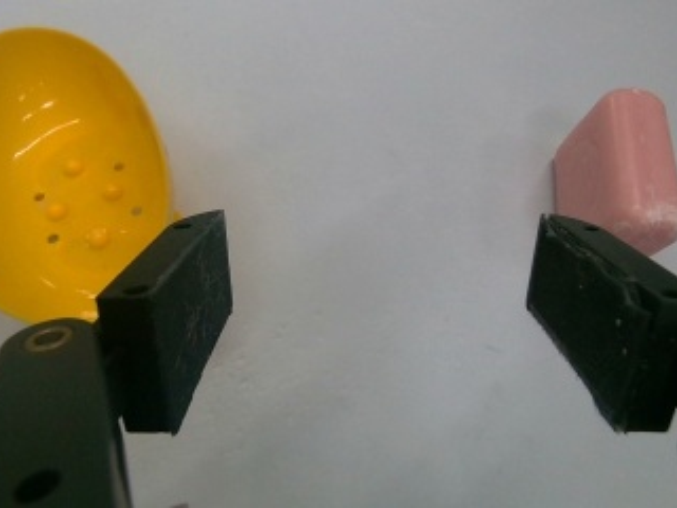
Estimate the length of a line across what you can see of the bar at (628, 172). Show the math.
True size ≈ 5.6 cm
Edges: (552, 187), (675, 164)
Size in pixels = sqrt((675 - 552)^2 + (187 - 164)^2) = 125 px
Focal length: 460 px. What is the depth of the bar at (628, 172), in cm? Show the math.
Depth = focal length * true size / size in pixels = 460 * 5.6 / 125 = 20.6 cm
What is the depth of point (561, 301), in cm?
9.7
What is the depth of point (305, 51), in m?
0.263
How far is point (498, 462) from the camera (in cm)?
17.9
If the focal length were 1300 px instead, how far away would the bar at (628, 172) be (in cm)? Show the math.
Depth = focal length * true size / size in pixels = 1300 * 5.6 / 125 = 58.2 cm
